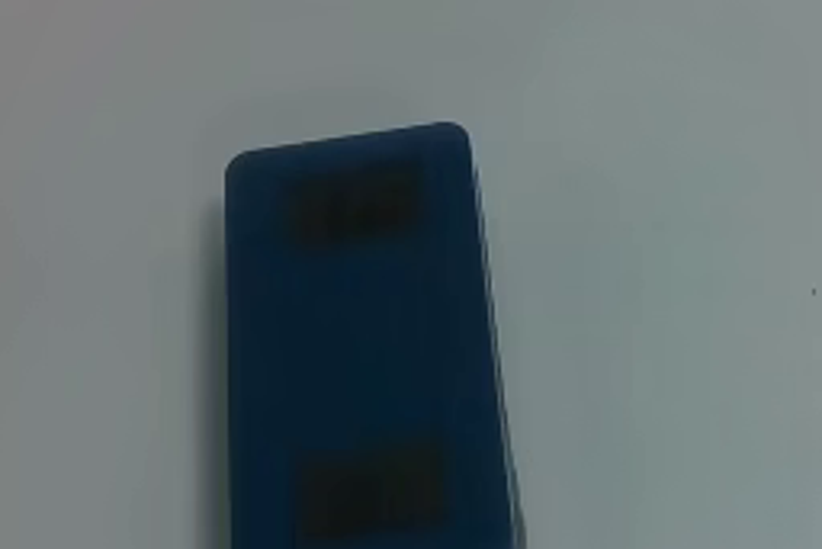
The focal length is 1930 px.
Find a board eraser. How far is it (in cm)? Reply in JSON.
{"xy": [377, 524], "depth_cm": 37.8}
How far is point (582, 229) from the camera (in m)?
0.45
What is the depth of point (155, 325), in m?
0.44
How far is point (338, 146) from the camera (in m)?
0.44
